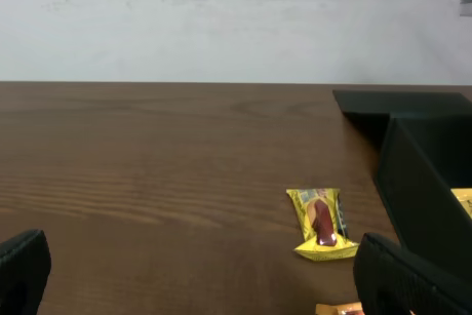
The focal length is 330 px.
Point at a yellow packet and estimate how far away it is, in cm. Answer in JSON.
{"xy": [327, 244], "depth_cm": 26.9}
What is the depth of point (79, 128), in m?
0.500
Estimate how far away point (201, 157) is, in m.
0.422
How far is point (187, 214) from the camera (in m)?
0.337
